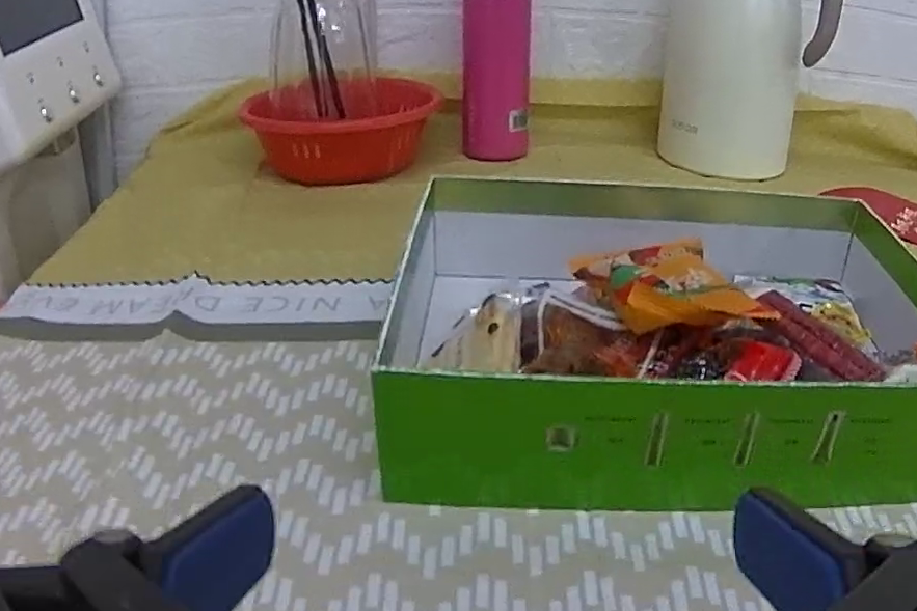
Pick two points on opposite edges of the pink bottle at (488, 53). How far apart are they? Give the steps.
Real size ≈ 6.3 cm
Opposite edges: (461, 53), (531, 53)
Size in pixels = 531 - 461 = 70 px
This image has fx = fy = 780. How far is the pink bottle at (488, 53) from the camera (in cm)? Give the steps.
Depth = focal length · real size / size in pixels = 780 · 6.3 / 70 = 70.2 cm
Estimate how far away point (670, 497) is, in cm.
31.1
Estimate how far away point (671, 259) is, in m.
0.375
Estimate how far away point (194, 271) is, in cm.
48.8
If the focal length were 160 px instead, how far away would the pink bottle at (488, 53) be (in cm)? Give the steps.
Depth = focal length · real size / size in pixels = 160 · 6.3 / 70 = 14.4 cm
